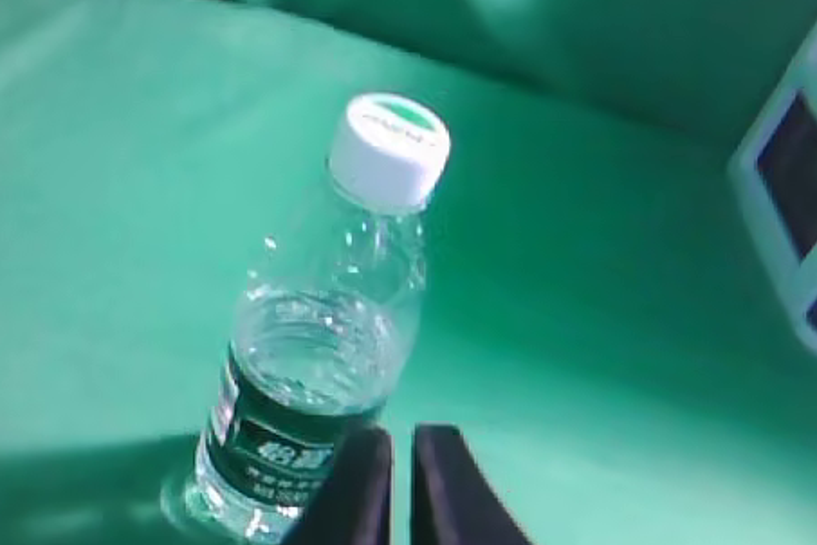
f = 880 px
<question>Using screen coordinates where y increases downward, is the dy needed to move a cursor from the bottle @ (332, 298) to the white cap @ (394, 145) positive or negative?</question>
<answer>negative</answer>
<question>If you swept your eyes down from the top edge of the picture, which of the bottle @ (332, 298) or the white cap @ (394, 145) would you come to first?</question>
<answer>the white cap</answer>
